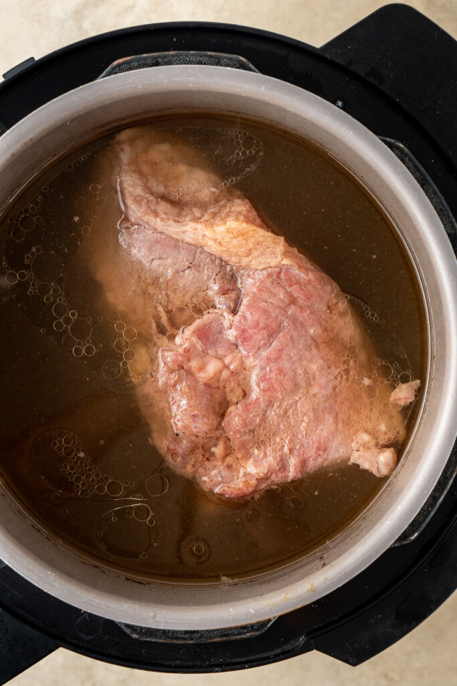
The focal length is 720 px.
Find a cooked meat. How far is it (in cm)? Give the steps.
Location: (243, 336)
Edge pixels: (124, 133), (316, 467)
Size in pixels = √((316 - 124)² + (467 - 133)²) = 385 px
Physical size ≈ 17.0 cm
Depth = focal length · physical size / size in pixels = 720 · 17.0 / 385 = 31.8 cm
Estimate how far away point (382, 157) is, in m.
0.280
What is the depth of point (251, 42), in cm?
28.6
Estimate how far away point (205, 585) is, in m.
0.309
